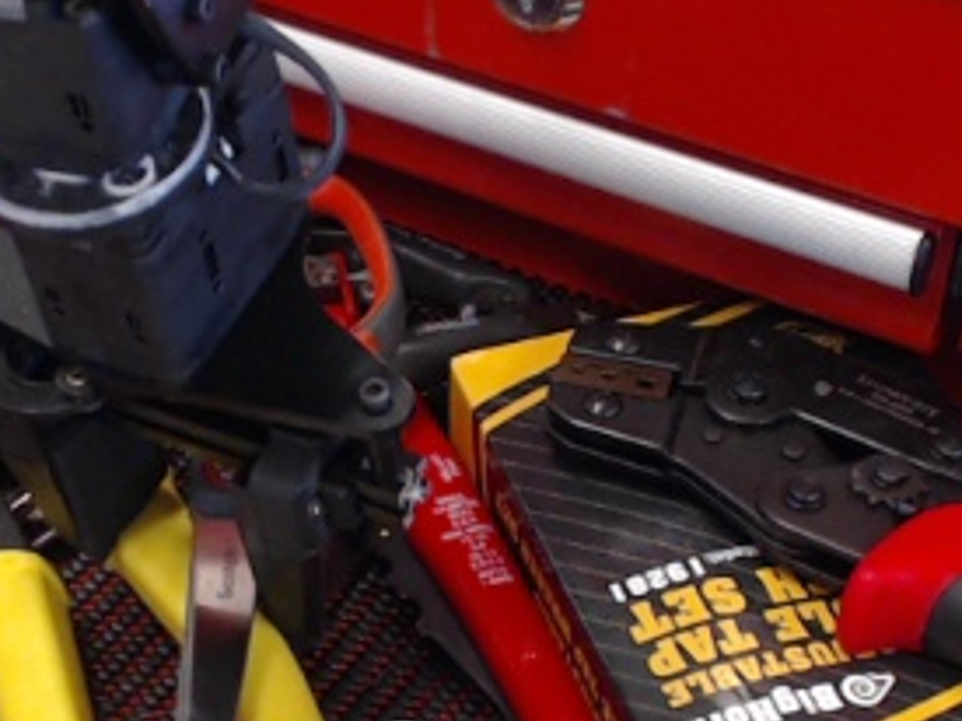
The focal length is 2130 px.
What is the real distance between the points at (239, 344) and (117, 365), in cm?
2.1
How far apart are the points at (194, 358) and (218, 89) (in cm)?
4.5
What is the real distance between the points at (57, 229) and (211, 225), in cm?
3.2
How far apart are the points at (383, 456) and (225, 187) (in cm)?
5.1
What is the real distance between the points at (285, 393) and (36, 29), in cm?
7.7
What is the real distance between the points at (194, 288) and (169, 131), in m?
0.03
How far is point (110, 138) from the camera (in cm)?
31.3
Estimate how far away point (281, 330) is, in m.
0.36
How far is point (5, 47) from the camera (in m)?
0.30
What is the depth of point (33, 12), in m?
0.30
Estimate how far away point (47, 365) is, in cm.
38.7
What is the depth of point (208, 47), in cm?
31.3
